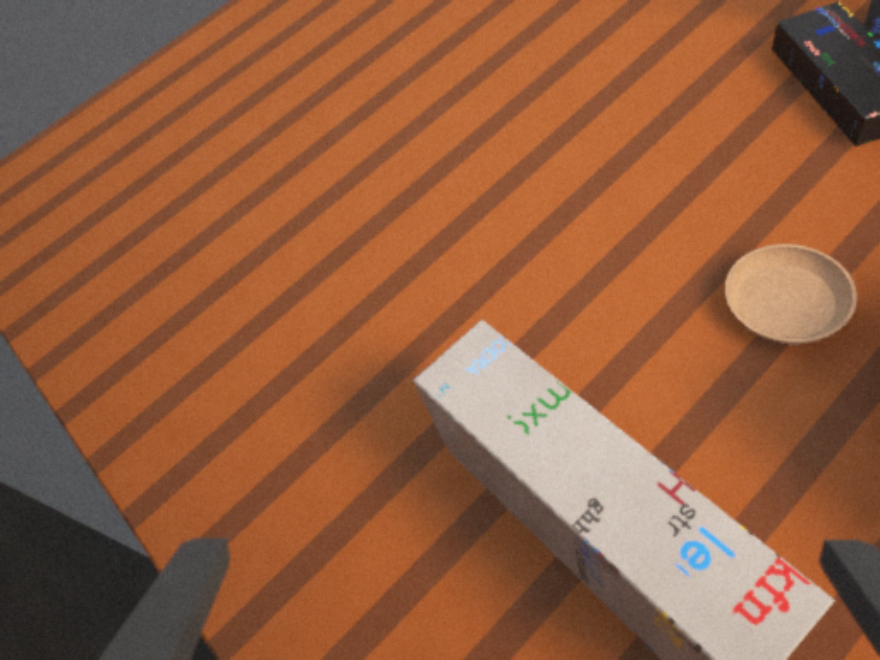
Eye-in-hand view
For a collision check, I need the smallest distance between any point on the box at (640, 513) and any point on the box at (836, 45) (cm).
24.5 cm.
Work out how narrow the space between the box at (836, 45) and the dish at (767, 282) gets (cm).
8.7 cm.
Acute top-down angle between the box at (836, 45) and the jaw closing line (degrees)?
77°.
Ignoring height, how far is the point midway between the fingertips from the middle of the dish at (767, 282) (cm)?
21.2 cm.
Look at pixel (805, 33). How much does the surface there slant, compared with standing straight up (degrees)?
89°.
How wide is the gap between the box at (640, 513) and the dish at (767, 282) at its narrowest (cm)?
10.3 cm.
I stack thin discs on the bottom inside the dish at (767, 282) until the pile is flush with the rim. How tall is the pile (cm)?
0.8 cm.
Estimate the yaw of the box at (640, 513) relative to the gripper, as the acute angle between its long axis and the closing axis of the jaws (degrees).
48°.
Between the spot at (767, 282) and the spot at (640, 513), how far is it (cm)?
17.9 cm.
